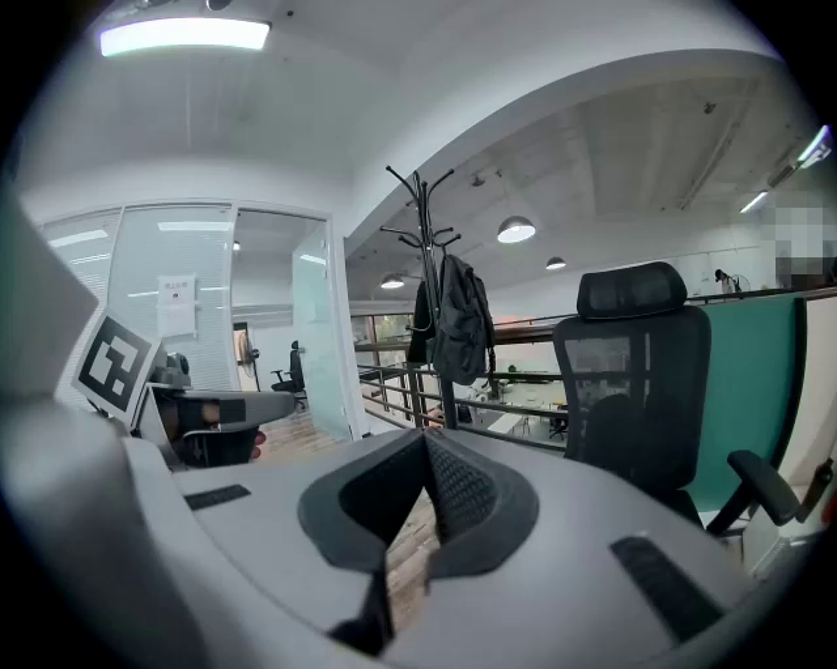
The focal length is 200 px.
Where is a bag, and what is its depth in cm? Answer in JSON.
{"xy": [463, 342], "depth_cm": 55.2}
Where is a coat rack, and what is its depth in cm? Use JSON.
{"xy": [425, 241], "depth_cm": 73.1}
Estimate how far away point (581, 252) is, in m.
3.976
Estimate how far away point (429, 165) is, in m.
1.080
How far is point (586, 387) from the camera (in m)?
0.495
